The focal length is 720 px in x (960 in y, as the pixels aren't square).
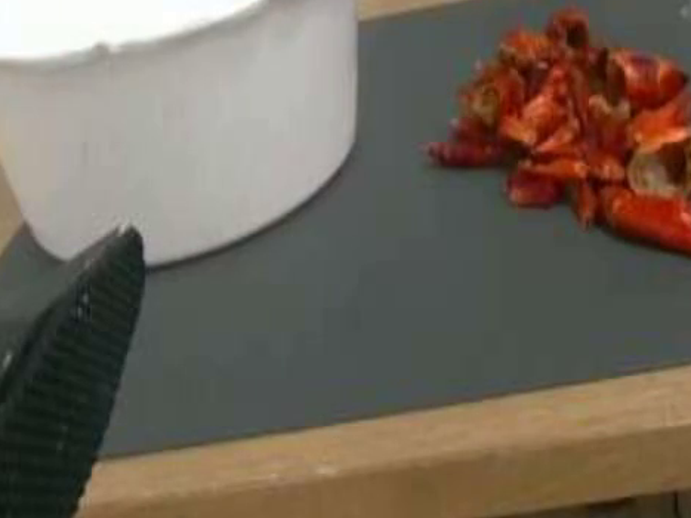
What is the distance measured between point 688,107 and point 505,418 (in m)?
0.208

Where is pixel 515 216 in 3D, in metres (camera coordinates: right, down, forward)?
(0.078, -0.015, 0.329)

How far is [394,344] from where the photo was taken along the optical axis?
281mm

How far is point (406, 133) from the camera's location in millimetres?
418

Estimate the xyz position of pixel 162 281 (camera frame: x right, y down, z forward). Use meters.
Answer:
(-0.086, 0.007, 0.344)

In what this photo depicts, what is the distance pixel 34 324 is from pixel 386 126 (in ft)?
1.145

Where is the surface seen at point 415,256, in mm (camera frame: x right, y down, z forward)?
(31, -1, 323)

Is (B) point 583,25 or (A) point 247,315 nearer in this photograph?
(A) point 247,315

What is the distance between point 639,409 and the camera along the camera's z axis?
234mm

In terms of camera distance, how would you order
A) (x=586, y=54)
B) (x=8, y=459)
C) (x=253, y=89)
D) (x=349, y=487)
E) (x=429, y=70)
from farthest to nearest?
(x=429, y=70)
(x=586, y=54)
(x=253, y=89)
(x=349, y=487)
(x=8, y=459)

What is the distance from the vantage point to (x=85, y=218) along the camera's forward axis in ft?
1.127

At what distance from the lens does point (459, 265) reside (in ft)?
1.019

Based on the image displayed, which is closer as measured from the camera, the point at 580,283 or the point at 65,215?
the point at 580,283

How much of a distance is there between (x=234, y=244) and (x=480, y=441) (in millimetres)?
162

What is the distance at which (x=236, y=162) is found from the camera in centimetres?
33.5

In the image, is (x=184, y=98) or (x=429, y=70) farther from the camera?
(x=429, y=70)

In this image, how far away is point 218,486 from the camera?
24.8 cm

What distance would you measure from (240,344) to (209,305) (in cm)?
3.3

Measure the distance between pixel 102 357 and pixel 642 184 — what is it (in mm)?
271

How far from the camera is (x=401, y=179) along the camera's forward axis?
1.232 feet

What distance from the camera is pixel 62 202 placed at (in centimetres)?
34.3

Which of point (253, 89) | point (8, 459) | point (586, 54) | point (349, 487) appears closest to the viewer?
point (8, 459)

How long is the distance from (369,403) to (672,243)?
0.436 ft
